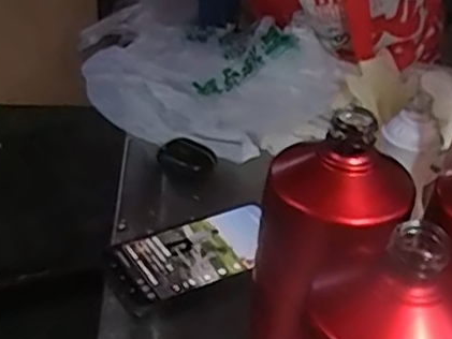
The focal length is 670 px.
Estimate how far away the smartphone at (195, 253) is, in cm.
58.0
